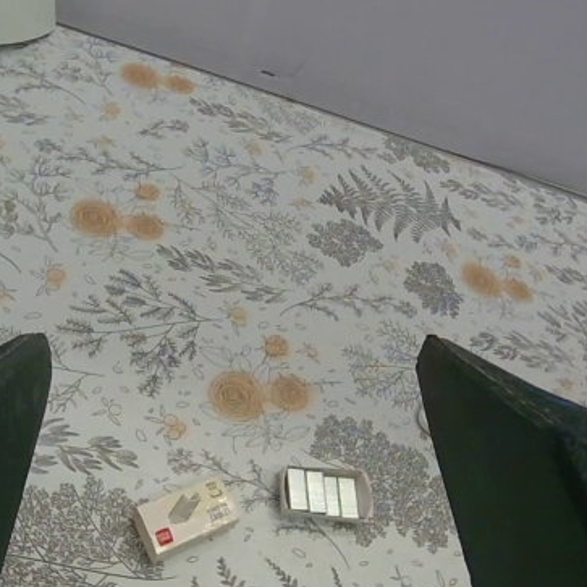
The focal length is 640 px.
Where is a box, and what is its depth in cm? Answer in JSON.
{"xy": [198, 511], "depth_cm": 36.7}
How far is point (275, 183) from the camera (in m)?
0.59
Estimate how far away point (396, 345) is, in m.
0.52
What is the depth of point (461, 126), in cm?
72.8
